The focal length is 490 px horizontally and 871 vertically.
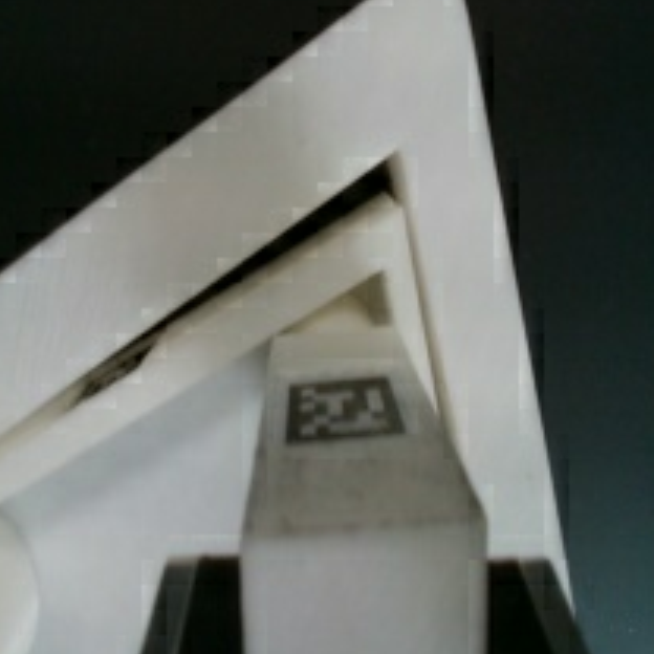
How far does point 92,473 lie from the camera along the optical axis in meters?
0.15

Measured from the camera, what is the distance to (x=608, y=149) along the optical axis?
0.14 m

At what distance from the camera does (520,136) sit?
14.1cm

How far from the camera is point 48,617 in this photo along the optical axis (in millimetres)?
159

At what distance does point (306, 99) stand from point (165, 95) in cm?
4.7

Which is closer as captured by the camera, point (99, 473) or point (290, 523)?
point (290, 523)

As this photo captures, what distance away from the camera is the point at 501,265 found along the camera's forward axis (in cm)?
12.2

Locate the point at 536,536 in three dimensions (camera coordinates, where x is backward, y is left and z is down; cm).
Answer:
(-13.4, -5.6, 3.2)

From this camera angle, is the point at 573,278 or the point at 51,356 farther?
the point at 573,278

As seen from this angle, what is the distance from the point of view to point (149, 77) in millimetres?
138

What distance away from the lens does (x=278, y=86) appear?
4.50 inches

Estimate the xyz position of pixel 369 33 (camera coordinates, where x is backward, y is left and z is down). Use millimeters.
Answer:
(-114, -10, -38)

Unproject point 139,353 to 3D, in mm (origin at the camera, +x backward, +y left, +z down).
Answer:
(-126, 47, 4)

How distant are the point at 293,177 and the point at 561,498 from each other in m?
0.10

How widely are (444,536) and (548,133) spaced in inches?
4.11

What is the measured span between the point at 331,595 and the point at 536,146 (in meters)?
0.11

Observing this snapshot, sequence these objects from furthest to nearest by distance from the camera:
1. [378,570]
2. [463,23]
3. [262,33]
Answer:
[262,33] → [463,23] → [378,570]

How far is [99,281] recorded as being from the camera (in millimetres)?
119

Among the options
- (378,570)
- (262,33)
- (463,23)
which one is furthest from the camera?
(262,33)

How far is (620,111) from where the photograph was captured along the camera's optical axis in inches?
5.58

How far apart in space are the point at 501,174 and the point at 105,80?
0.367 feet

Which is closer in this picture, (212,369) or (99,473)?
(212,369)
